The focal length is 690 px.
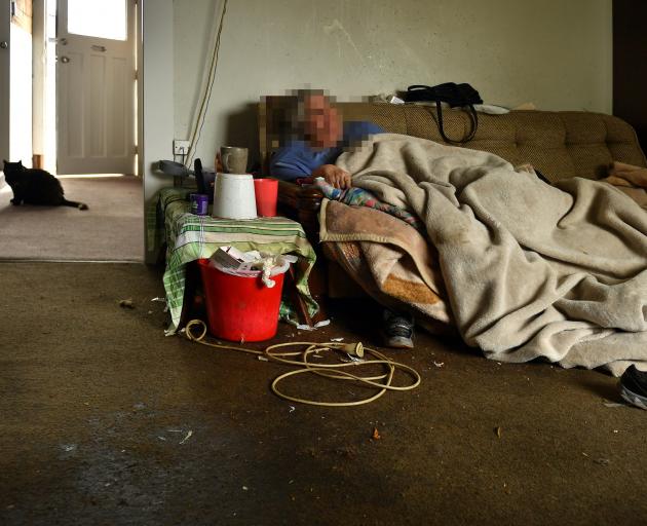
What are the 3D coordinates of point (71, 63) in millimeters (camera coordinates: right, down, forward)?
(-2371, -1879, 6488)

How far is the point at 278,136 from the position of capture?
9.69 feet

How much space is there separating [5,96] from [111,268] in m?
3.45

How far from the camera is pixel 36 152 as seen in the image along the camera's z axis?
6.72 metres

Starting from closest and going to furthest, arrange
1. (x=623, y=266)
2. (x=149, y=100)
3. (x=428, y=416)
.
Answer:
(x=428, y=416) → (x=623, y=266) → (x=149, y=100)

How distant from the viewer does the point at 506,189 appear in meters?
2.37

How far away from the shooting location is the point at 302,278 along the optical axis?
2.30 metres

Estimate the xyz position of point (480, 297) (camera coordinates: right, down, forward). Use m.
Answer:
(0.47, 0.10, 2.08)

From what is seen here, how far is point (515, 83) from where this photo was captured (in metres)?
3.68

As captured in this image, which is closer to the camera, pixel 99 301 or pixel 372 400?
pixel 372 400

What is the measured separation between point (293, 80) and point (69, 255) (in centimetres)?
139

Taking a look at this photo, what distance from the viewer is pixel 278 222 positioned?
91.3 inches

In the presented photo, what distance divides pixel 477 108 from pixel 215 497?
263 cm

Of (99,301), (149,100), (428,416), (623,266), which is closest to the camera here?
(428,416)

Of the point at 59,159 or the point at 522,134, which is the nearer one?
the point at 522,134

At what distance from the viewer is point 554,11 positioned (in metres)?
3.72

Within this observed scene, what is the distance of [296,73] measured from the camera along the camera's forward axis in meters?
3.29

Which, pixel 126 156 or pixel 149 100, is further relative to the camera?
pixel 126 156

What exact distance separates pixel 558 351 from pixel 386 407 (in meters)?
0.62

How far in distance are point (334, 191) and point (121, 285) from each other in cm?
108

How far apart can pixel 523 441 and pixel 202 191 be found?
1629 mm

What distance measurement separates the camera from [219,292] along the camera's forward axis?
211 cm

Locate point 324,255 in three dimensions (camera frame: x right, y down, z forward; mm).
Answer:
(2, -27, 2410)
